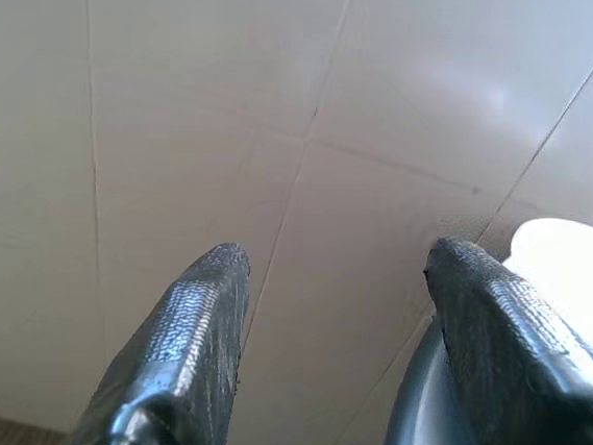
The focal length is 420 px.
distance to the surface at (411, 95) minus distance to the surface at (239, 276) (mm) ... 254
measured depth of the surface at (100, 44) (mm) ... 343
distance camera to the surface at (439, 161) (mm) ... 376
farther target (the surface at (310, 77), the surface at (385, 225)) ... surface at (385, 225)
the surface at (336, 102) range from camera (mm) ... 352
